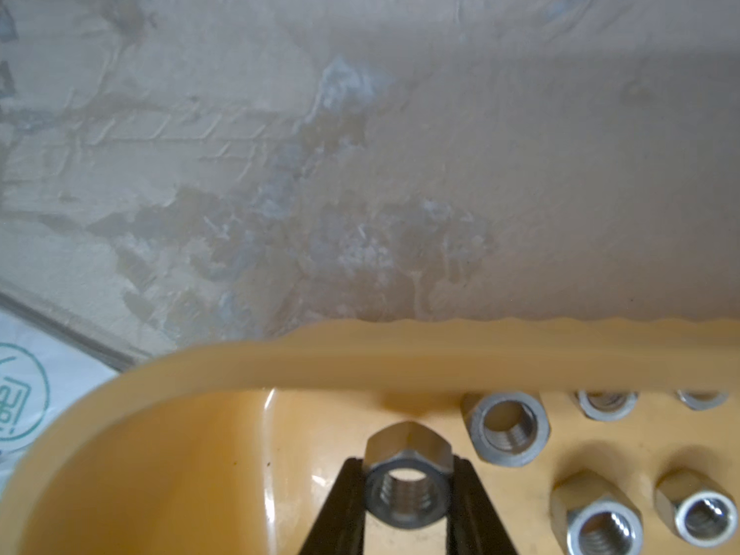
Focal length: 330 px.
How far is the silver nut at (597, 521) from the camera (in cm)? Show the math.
Real span ≈ 2.6 cm
Edge pixels: (564, 552), (625, 497)
Span in the image = √((625 − 564)² + (552 − 497)²) = 82 px
Distance from the camera = focal length × real span ÷ span in the image = 330 × 2.6 ÷ 82 = 10.5 cm
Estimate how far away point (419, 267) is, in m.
0.110
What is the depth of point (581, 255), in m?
0.107
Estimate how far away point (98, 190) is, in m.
0.112
